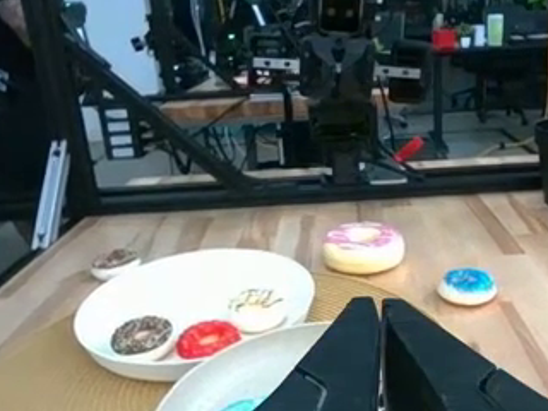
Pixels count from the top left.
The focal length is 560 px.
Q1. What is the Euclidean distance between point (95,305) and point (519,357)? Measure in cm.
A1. about 33.8 centimetres

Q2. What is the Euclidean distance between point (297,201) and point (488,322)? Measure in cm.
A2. about 38.3 centimetres

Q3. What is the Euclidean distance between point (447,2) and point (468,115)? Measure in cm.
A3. about 85.8 centimetres

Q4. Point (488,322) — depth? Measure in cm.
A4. about 42.6 centimetres

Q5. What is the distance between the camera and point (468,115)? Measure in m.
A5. about 4.315 metres

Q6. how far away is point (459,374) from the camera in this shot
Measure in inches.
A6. about 2.7 inches

